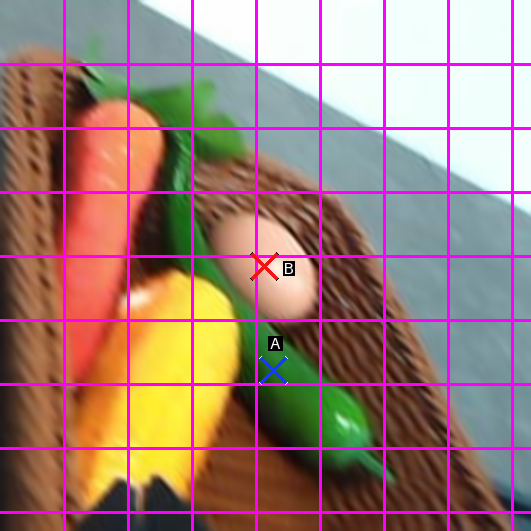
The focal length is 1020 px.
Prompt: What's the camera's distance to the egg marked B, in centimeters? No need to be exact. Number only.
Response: 46

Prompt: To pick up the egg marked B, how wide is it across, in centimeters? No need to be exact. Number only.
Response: 6

